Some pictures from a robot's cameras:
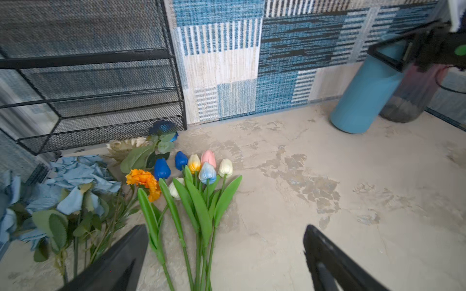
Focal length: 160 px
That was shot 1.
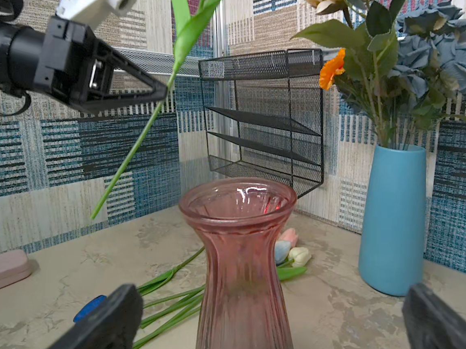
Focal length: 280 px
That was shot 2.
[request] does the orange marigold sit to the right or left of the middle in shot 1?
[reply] Left.
